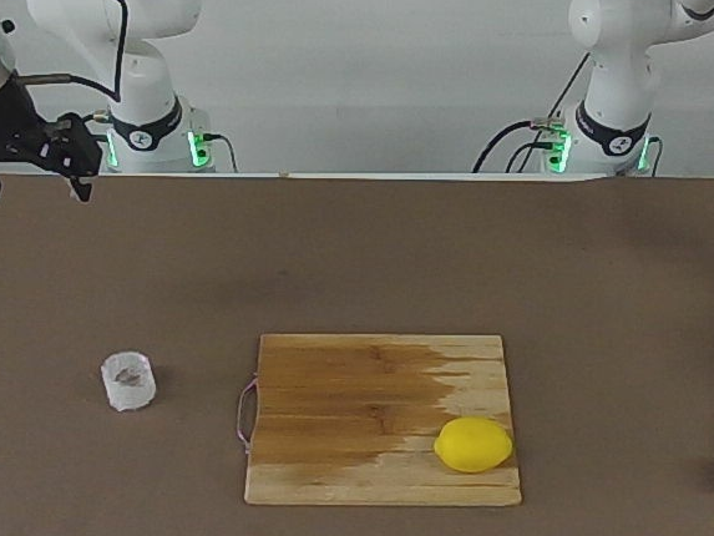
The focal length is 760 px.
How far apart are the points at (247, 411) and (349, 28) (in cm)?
110.0
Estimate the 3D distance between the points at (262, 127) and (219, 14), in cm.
32.4
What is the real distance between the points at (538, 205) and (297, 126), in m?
0.93
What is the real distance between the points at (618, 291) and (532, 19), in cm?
89.3
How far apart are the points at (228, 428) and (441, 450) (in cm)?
27.1
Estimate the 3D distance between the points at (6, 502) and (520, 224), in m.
0.81
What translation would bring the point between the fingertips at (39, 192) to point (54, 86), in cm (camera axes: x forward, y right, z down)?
-14.4, 7.4, -6.2
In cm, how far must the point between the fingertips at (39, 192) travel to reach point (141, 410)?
33.1
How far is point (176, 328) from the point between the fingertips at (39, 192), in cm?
33.5
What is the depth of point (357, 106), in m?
1.93
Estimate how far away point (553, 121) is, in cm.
143.4
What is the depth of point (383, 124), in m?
1.97
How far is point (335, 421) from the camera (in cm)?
96.1
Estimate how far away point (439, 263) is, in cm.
113.9
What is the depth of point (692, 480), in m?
0.94
